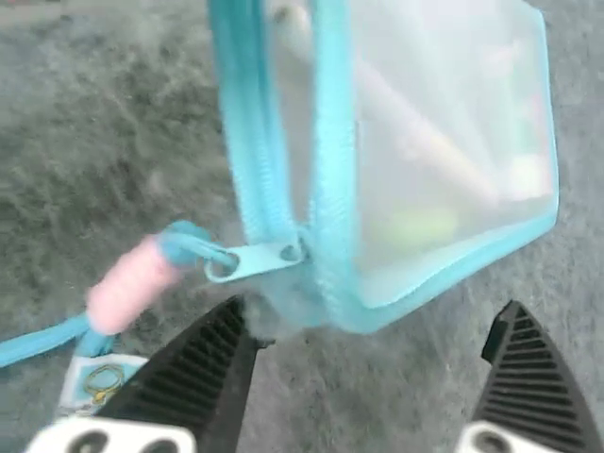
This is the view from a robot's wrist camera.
farther from lens, point (189, 372) or point (137, 149)	point (137, 149)
farther from lens, point (567, 404) or the turquoise zip slider at (257, 258)	the turquoise zip slider at (257, 258)
depth to point (315, 330)	20 centimetres
point (228, 233) depth value	19 centimetres
point (136, 131) depth (from camera)	18 centimetres
estimated depth of point (118, 150)	18 centimetres
spatial distance the turquoise zip slider at (257, 258) to point (137, 149)	11 centimetres
d(point (189, 372), point (315, 330))	11 centimetres
